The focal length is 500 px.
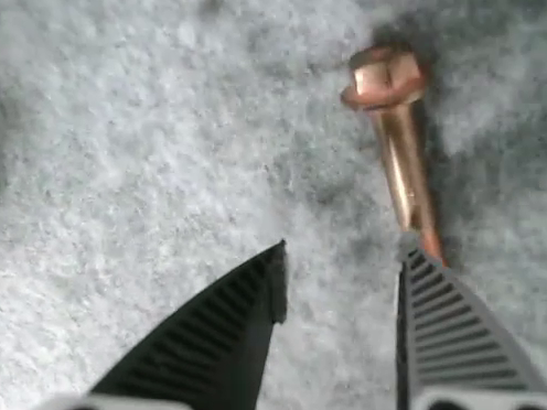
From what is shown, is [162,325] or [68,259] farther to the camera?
[68,259]

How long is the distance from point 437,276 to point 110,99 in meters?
0.102

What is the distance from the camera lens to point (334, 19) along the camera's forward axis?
112 millimetres

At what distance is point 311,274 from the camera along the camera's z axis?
15.1 cm

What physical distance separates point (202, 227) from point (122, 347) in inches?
3.03

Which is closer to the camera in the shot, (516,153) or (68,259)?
(516,153)

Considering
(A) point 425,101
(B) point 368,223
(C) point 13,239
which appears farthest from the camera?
(C) point 13,239

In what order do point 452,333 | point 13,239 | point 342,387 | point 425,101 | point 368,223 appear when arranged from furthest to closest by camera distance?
point 13,239 > point 342,387 > point 368,223 > point 425,101 > point 452,333

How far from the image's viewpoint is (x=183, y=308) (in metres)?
0.106

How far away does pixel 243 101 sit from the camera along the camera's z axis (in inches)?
5.13

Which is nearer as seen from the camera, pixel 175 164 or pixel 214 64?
pixel 214 64

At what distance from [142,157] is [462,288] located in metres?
0.098

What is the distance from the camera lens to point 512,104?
0.107m

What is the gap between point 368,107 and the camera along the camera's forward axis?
106 mm

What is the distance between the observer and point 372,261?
0.141 m

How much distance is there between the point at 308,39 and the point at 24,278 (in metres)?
0.153

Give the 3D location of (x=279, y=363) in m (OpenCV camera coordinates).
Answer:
(0.002, 0.055, 0.175)

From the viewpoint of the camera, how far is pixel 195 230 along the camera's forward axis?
6.25 inches

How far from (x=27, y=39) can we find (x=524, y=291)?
154mm

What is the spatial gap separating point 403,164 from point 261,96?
4.0 centimetres

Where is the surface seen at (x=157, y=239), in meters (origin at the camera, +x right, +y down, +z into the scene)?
(-0.038, 0.011, 0.167)

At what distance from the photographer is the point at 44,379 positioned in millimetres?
237

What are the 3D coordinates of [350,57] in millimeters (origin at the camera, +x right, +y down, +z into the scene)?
(18, -34, 114)
